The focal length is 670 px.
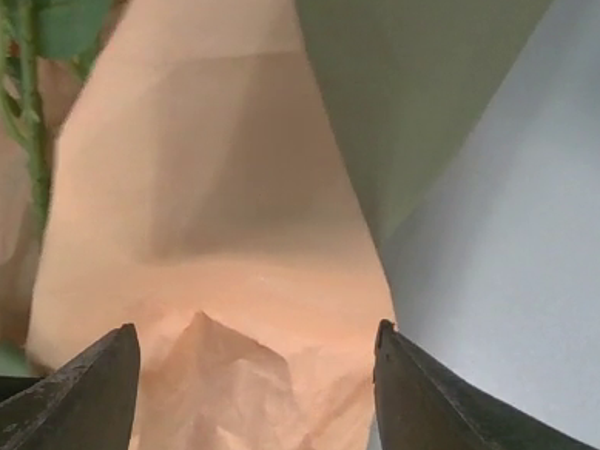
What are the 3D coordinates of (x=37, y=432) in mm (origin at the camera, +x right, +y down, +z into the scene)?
(-34, 27, 84)

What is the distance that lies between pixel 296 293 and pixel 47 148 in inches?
5.46

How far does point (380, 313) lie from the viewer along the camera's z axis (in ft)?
0.52

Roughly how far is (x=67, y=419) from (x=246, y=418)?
0.296ft

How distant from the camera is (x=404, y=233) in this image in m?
0.21

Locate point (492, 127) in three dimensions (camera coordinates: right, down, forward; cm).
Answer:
(5.3, -2.7, 18.8)

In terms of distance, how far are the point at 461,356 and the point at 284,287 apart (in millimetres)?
78

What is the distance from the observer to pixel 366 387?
171mm

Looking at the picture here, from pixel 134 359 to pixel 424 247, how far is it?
0.10 meters

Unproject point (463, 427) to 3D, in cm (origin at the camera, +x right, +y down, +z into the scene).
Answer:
(2.2, 2.7, 8.9)

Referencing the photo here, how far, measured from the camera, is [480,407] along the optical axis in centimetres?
9.7

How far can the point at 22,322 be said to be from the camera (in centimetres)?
26.8

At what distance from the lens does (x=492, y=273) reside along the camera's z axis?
0.20 meters

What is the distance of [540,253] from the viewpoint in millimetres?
191

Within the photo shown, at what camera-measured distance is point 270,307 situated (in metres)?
0.16

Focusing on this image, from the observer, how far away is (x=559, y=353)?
0.20 m

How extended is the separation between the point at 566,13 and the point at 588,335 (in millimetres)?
87
